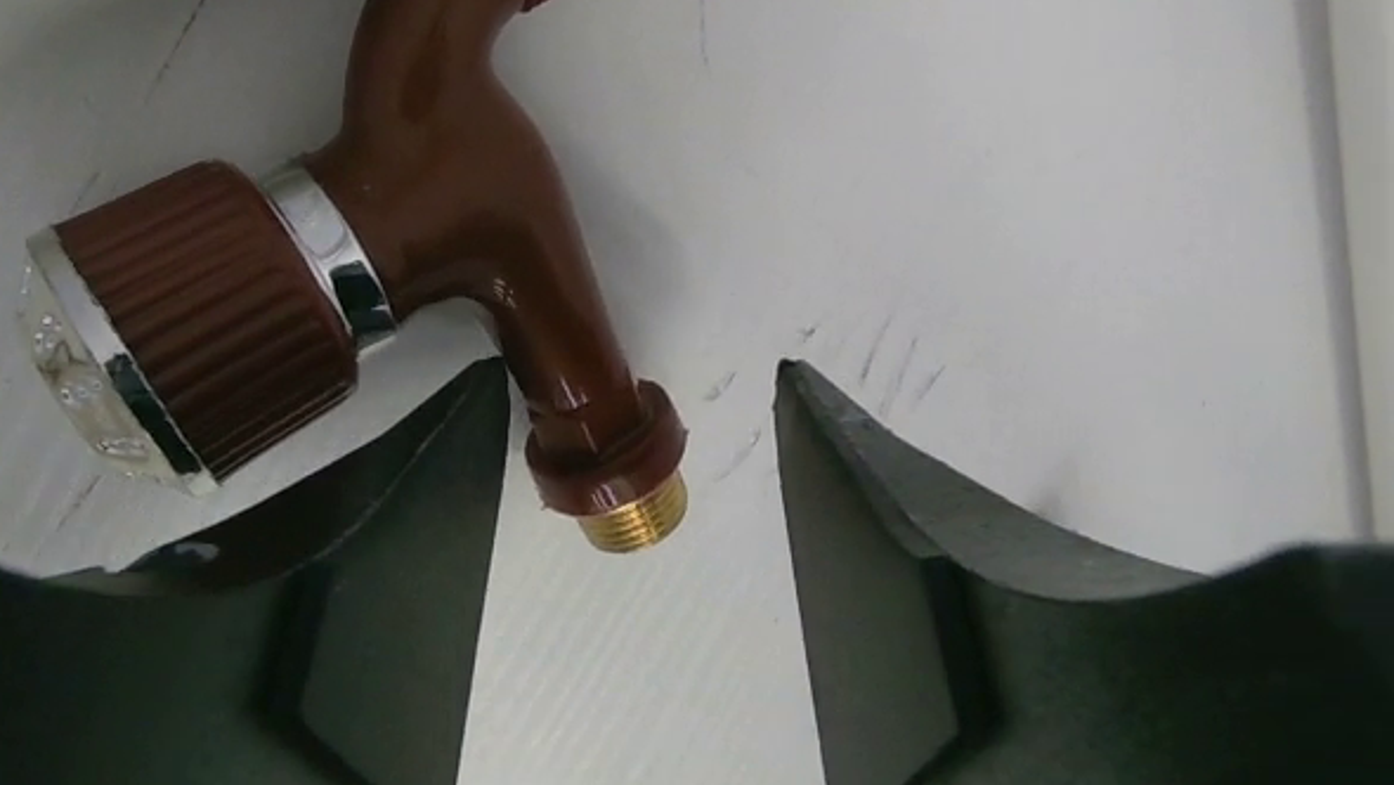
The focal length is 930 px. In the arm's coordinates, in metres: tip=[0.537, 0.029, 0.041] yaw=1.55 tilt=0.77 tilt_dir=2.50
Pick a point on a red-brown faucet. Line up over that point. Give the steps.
Red-brown faucet: at (202, 310)
Where the gripper would land: (626, 368)
Offset right in the picture: about -0.063 m
Offset up in the picture: about 0.024 m
Picture right, in the arm's axes = (cos(yaw), sin(yaw)) = (cos(1.55), sin(1.55)) = (0.021, 1.000)
Picture up, in the arm's axes = (-sin(yaw), cos(yaw)) = (-1.000, 0.021)
Move = offset right * picture right + offset up * picture up = -0.063 * (0.021, 1.000) + 0.024 * (-1.000, 0.021) = (-0.025, -0.062) m
Goal = tip + move = (0.537, 0.029) + (-0.025, -0.062) = (0.512, -0.033) m
Distance to move = sqrt((-0.025)^2 + (-0.062)^2) = 0.067 m
Lined up to begin with (within 0.02 m)? 0.067 >= 0.02, so no
